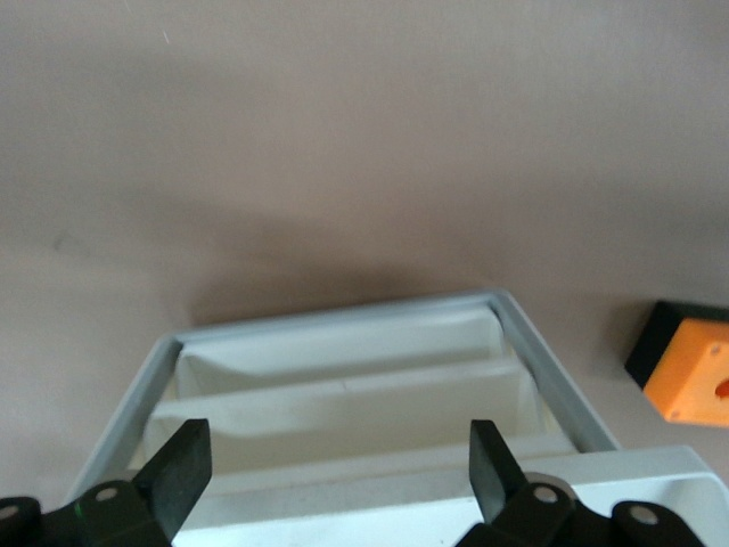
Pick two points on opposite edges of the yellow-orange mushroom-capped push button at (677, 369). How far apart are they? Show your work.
Actual size ≈ 9.4 cm
Opposite edges: (677, 303), (677, 421)
Apparent size = 421 - 303 = 118 px
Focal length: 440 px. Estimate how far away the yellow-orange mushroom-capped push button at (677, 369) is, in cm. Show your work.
Depth = focal length × actual size / apparent size = 440 × 9.4 / 118 = 35.1 cm
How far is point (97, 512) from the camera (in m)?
0.097
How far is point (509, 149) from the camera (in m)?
0.309
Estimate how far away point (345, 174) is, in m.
0.315
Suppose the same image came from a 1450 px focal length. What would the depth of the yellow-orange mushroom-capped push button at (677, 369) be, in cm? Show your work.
Depth = focal length × actual size / apparent size = 1450 × 9.4 / 118 = 115.5 cm
